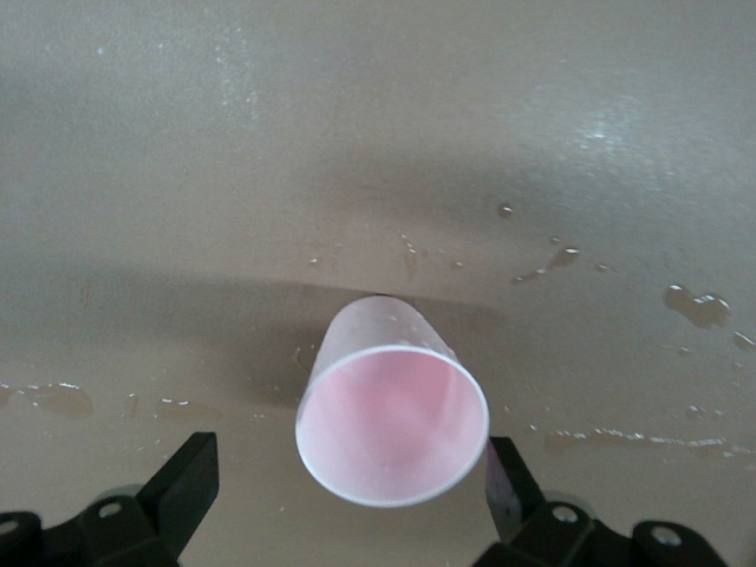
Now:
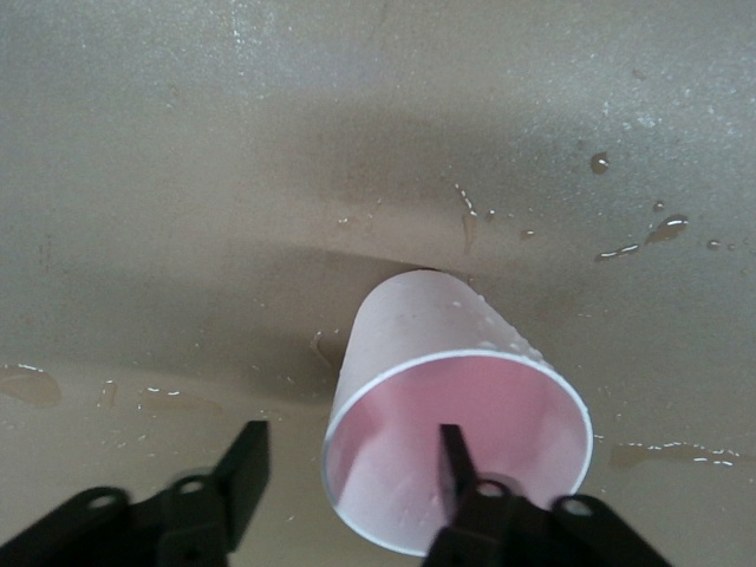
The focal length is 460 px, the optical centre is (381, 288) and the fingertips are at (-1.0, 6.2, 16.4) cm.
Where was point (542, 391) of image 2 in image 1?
[446, 378]
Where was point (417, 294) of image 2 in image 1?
[366, 313]
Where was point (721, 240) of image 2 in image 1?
[606, 264]
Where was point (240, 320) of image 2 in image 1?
[236, 341]
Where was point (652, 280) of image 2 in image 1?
[558, 297]
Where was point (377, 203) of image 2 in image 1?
[338, 246]
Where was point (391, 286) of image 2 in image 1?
[350, 308]
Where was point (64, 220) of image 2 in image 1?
[101, 267]
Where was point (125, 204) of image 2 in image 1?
[148, 254]
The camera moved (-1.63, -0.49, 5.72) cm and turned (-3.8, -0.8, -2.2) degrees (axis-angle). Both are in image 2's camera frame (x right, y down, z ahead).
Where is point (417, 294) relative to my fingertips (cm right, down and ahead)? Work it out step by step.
Match in image 1: (366, 313)
Lens distortion: small
Corrected for the turn = (366, 313) rotated by (3.8, 0.8, 2.2) degrees = (372, 282)
Disparity in x = 372 − 417 = -45 px
Pixels from centre = 372 − 381 = -9 px
Depth = (focal length × move right − pixels from centre × move ahead) / disparity = (460 × (-1.63) − (-9) × 5.72) / (-45) = (-749.8 − (-51.48)) / (-45) = -698.32 / (-45) = 15.5 cm
Right of the camera = (x − centre x) × depth / focal length = (417 − 381) × 15.5 / 460 = 1.2 cm
Down from the camera = (y − centre y) × depth / focal length = (294 − 288) × 15.5 / 460 = 0.2 cm
From the fingertips = (right, down, depth) − fingertips = (1.2, 0.2, 15.5) − (-1.0, 6.2, 16.4) = (2.2, -6.0, -0.9) cm
Would closing now pinch that exact spot? no
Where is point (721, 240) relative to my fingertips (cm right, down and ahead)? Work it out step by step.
Match in image 1: (606, 264)
Lens distortion: small
Corrected for the turn = (606, 264) rotated by (3.8, 0.8, 2.2) degrees = (617, 242)
Disparity in x = 617 − 721 = -104 px
Pixels from centre = 617 − 381 = 236 px
Depth = (focal length × move right − pixels from centre × move ahead) / disparity = (460 × (-1.63) − 236 × 5.72) / (-104) = (-749.8 − 1349.92) / (-104) = -2099.72 / (-104) = 20.2 cm
Right of the camera ≈ 15.1 cm
Down from the camera ≈ -2.1 cm
From the fingertips = (right, down, depth) − fingertips = (15.1, -2.1, 20.2) − (-1.0, 6.2, 16.4) = (16.1, -8.3, 3.8) cm
Would closing now pinch that exact spot? no
